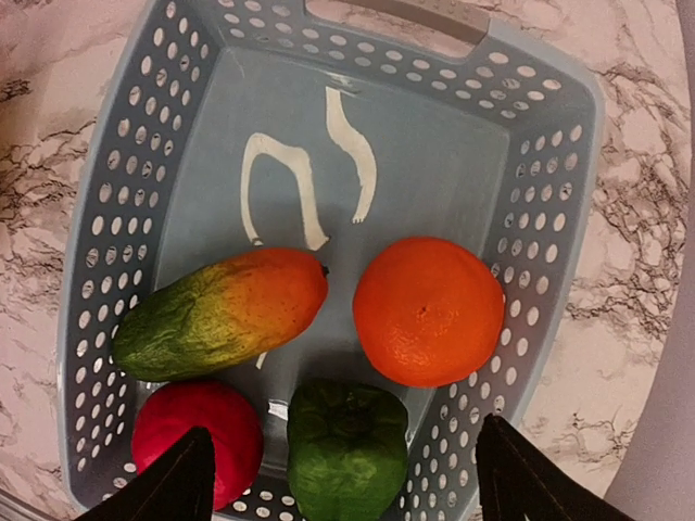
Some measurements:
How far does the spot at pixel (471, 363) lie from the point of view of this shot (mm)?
Approx. 158 mm.

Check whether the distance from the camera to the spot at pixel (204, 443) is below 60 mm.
No.

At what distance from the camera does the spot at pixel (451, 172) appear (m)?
Approx. 0.214 m.

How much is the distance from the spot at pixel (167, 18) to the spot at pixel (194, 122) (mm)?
Approx. 74 mm.

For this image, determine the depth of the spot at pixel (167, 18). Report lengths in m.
Approx. 0.135 m.

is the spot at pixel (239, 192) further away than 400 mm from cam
No.

